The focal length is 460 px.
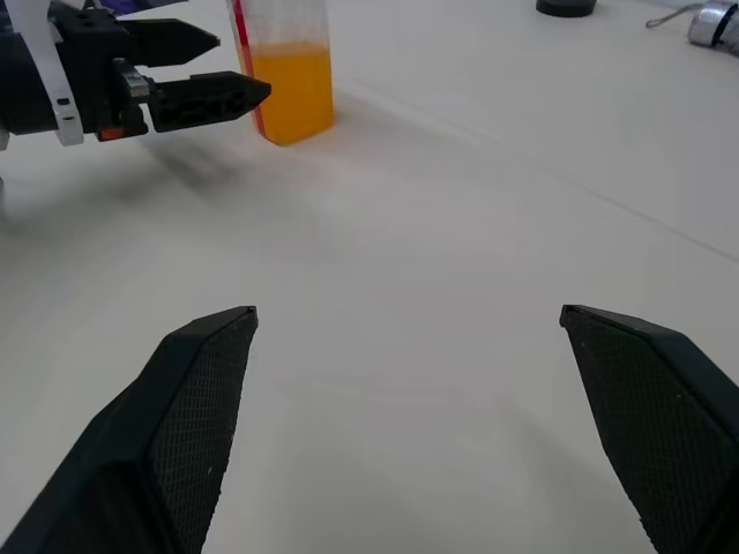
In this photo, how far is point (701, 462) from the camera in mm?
61

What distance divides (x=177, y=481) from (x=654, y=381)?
7.3 cm

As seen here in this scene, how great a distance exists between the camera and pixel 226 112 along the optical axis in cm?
27.4

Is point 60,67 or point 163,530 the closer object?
point 163,530

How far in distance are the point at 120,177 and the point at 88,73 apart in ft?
0.260

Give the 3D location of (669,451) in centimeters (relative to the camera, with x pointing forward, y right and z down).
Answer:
(6.7, 4.5, 2.6)

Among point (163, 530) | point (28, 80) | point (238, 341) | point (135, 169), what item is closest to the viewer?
point (163, 530)

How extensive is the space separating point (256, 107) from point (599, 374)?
29.0 cm

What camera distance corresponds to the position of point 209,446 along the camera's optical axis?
0.238 feet

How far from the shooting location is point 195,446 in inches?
2.67

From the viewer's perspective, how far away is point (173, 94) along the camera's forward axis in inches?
9.57

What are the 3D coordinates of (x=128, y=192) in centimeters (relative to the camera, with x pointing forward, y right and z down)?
(29.0, -15.2, -5.5)

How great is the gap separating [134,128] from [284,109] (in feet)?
0.321

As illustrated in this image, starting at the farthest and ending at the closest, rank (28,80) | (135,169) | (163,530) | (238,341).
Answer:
(135,169), (28,80), (238,341), (163,530)

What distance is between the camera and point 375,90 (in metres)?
0.386

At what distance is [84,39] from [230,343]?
22.9cm

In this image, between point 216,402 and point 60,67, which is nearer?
point 216,402

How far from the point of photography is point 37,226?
10.50 inches

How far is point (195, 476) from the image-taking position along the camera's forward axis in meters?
0.068

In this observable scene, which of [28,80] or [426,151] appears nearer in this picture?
[28,80]

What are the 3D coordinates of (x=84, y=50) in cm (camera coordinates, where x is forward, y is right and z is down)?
(23.0, -14.4, -11.7)

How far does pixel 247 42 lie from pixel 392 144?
11.6cm

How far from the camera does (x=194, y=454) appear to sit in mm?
67
